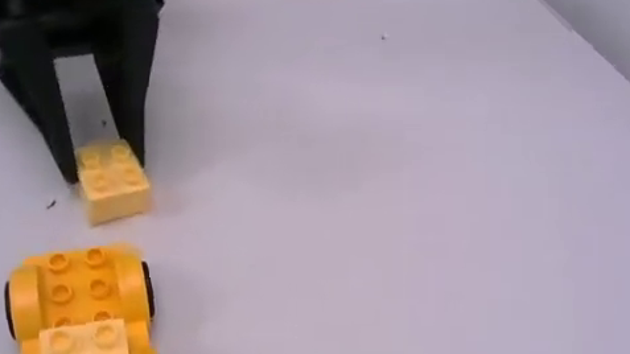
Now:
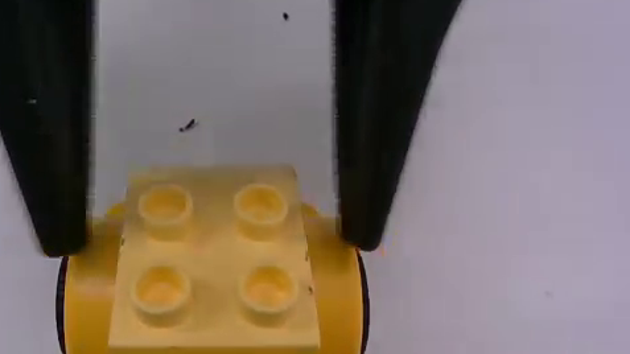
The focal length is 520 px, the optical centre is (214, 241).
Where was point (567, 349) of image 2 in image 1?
[258, 294]
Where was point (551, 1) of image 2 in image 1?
[267, 95]
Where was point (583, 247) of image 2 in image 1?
[270, 242]
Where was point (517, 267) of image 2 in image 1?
[237, 257]
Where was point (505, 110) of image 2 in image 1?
[236, 169]
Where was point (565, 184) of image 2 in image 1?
[265, 209]
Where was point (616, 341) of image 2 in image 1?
[281, 286]
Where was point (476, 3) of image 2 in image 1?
[224, 100]
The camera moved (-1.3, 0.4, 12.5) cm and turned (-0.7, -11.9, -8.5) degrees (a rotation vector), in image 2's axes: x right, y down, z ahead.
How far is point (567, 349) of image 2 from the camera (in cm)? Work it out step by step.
In image 1: (258, 294)
Lens distortion: small
With the camera's turn undone = (258, 294) rotated by (0.7, 11.9, 8.5) degrees = (361, 304)
Disparity in x = 361 - 567 = -206 px
Pixels from centre = 361 - 214 = 147 px
Depth = (focal length · move right - pixels from centre · move ahead) / disparity = (520 · (-1.3) - 147 · 12.5) / (-206) = (-676 - 1837.5) / (-206) = -2513.5 / (-206) = 12.2 cm
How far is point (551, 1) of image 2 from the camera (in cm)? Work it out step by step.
In image 1: (267, 95)
Lens distortion: small
With the camera's turn undone = (267, 95) rotated by (0.7, 11.9, 8.5) degrees = (403, 99)
Disparity in x = 403 - 551 = -148 px
Pixels from centre = 403 - 214 = 189 px
Depth = (focal length · move right - pixels from centre · move ahead) / disparity = (520 · (-1.3) - 189 · 12.5) / (-148) = (-676 - 2362.5) / (-148) = -3038.5 / (-148) = 20.5 cm
